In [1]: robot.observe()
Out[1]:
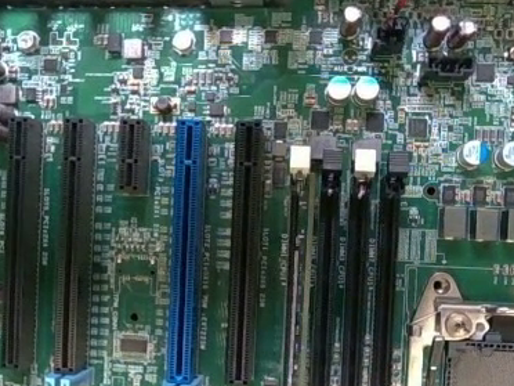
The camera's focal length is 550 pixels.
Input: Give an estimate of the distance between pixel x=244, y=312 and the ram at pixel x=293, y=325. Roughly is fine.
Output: The actual distance between pixel x=244, y=312 and the ram at pixel x=293, y=325 is close to 18 millimeters.
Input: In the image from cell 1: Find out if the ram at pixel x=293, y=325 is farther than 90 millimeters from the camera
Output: yes
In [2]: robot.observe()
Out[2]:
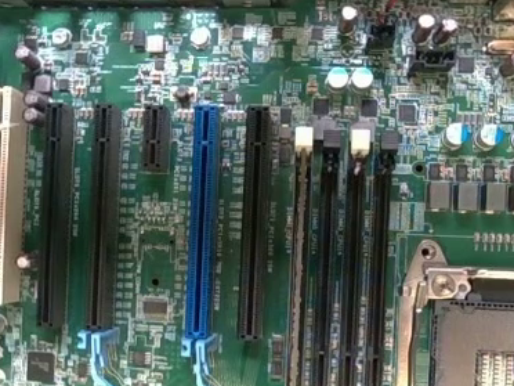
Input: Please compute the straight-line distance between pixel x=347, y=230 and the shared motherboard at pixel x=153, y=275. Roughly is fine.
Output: In the real scene, pixel x=347, y=230 and the shared motherboard at pixel x=153, y=275 are separated by 80 millimeters, point to point.
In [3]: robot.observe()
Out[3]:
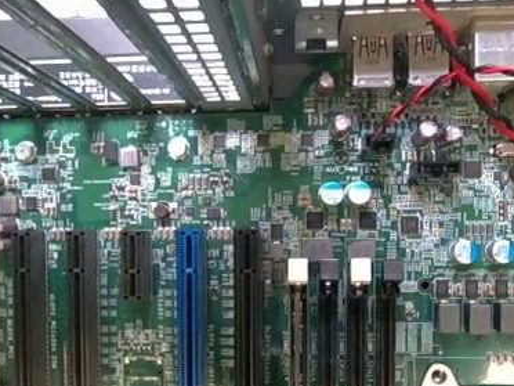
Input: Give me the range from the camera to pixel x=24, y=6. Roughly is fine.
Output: The distance from the camera to pixel x=24, y=6 is 113 millimeters.
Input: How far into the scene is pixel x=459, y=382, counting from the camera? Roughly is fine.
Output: Seen from the camera, pixel x=459, y=382 lies at a depth of 189 millimeters.
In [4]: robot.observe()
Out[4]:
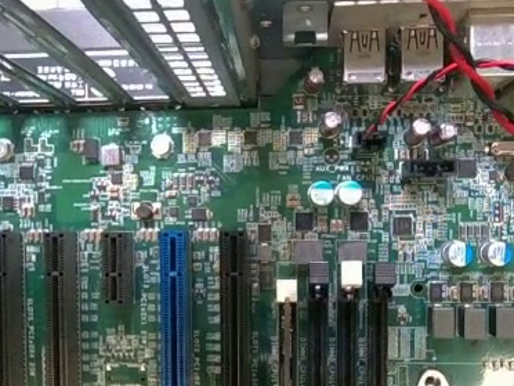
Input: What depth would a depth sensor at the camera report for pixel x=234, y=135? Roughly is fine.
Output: Measured from the camera, pixel x=234, y=135 is 193 millimeters away.
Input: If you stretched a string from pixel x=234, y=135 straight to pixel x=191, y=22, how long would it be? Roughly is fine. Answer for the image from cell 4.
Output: A straight line from pixel x=234, y=135 to pixel x=191, y=22 would be 77 millimeters long.
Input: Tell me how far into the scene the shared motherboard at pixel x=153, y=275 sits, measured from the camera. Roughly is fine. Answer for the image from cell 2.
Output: The depth of the shared motherboard at pixel x=153, y=275 is 220 millimeters.
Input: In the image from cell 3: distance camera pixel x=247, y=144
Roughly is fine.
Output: The depth of pixel x=247, y=144 is 201 millimeters.
